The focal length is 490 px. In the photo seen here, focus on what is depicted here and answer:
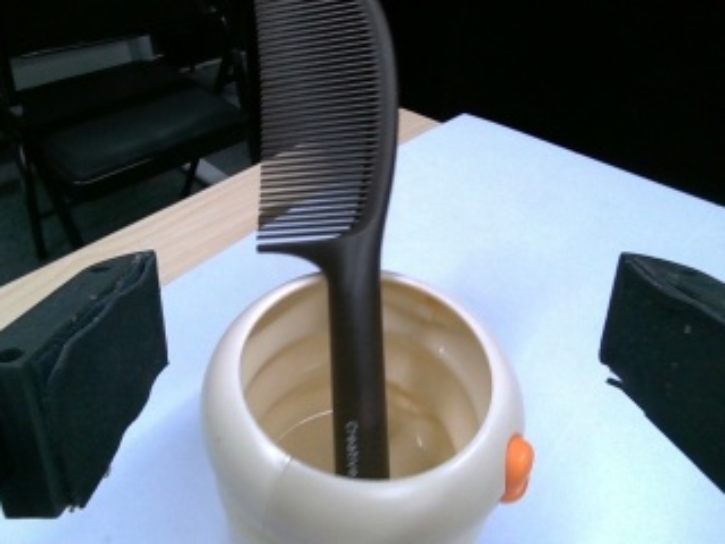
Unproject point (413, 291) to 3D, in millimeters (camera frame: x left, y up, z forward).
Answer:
(-18, -7, 179)

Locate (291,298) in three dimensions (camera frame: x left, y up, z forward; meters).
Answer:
(0.025, -0.009, 0.173)

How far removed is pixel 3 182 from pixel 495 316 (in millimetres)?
1713

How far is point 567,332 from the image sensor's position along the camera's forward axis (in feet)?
0.998

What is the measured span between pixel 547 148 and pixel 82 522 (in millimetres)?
469

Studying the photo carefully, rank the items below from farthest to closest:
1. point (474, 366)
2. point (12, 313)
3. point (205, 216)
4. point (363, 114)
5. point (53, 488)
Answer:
point (205, 216) → point (12, 313) → point (474, 366) → point (363, 114) → point (53, 488)

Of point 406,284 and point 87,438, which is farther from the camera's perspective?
point 406,284

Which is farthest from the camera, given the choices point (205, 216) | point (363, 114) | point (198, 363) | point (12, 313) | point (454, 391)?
point (205, 216)

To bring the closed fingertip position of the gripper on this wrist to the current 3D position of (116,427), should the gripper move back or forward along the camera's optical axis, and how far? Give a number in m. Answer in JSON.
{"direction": "back", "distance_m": 0.033}

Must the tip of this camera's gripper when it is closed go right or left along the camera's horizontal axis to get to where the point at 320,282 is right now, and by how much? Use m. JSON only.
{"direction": "left", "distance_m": 0.022}

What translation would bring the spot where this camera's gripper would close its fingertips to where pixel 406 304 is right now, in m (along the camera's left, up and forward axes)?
(-0.010, -0.010, 0.075)

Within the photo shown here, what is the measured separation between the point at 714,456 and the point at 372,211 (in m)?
0.097

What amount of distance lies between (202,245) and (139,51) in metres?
1.241

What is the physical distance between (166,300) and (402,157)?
0.249 metres

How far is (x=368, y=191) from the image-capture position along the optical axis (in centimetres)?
14.4

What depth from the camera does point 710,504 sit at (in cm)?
23.0

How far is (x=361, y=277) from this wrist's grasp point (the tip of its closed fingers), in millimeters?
34

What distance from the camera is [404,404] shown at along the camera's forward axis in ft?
0.704

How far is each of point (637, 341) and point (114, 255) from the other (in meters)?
0.352

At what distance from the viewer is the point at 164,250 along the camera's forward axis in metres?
0.359

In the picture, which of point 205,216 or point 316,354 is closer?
point 316,354

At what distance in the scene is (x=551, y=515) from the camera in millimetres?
219

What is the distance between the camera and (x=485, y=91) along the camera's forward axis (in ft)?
2.933

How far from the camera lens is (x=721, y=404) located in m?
0.072

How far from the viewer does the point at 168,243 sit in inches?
14.39

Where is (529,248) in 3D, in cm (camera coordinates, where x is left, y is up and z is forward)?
(-12.2, 1.7, 36.4)

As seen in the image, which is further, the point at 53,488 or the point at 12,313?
the point at 12,313
